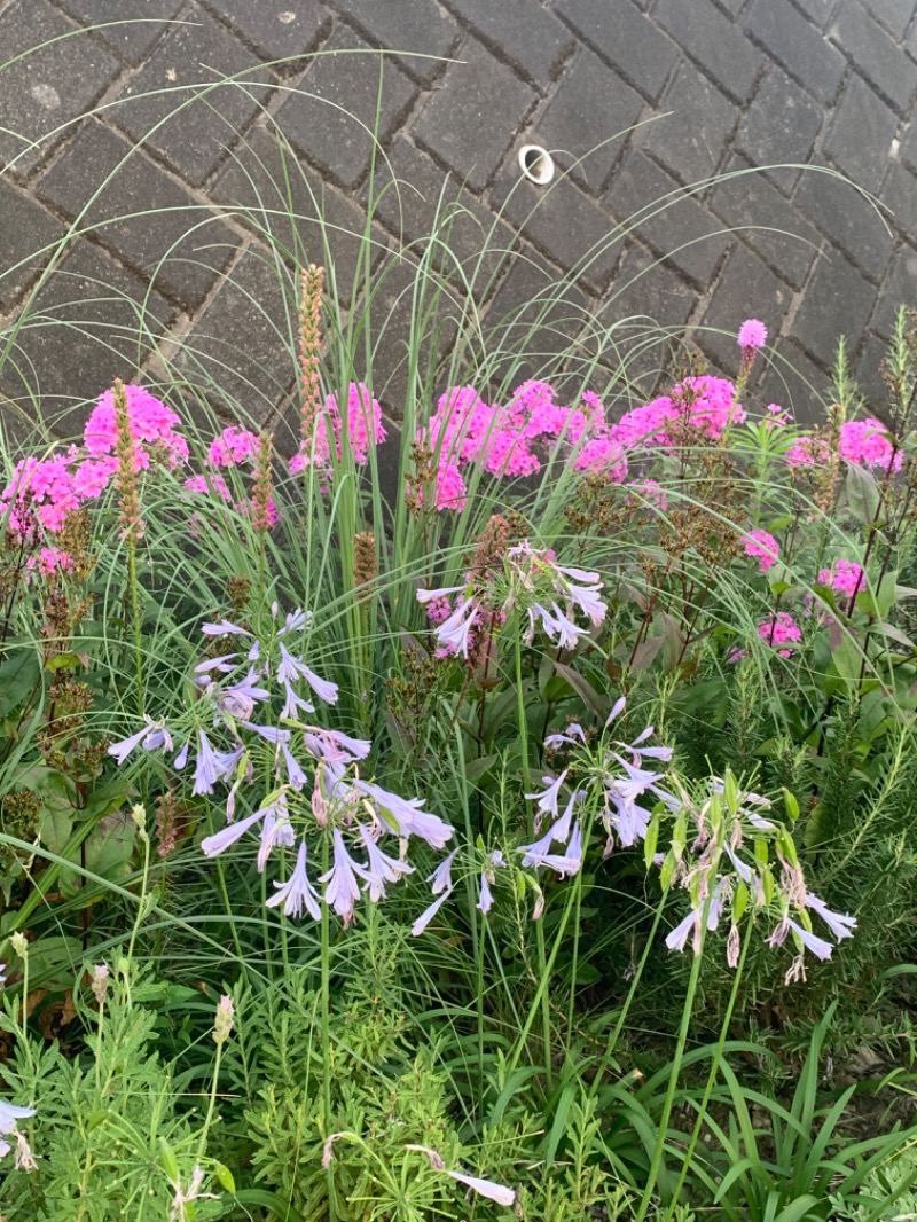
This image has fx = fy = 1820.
> Could you tell me whether the grey paving stone located at 132,200 would fit into a gap 40 millimetres wide? (Y/N)
N
> Could you tell me whether the pink flower located at 142,428 would fit into a gap 50 millimetres wide? (Y/N)
N
> How far is the pink flower located at 142,428 located from the purple flower cluster located at 292,774? No need to be exact.
around 601 millimetres
> Among the purple flower cluster located at 292,774 and the grey paving stone located at 132,200, which one is larger lengthwise?
the grey paving stone
> What's the biggest dimension of the purple agapanthus flower located at 407,814? No need to be exact.
around 47 millimetres
